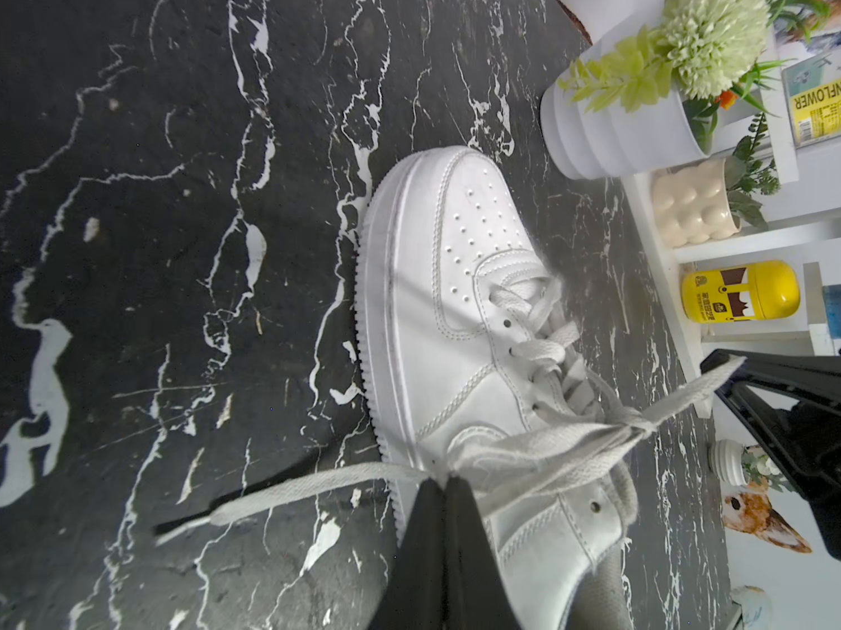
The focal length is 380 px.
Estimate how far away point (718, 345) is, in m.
0.575
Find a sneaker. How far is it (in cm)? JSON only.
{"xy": [490, 405], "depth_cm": 16.8}
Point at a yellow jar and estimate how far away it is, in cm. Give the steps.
Pixel: (751, 290)
Opposite edges: (737, 267), (744, 319)
Span in pixels = sqrt((744 - 737)^2 + (319 - 267)^2) = 52 px
Real span ≈ 6.6 cm
Depth = focal length * real span / span in pixels = 380 * 6.6 / 52 = 48.2 cm
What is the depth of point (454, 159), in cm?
20.0
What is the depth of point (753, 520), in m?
0.625
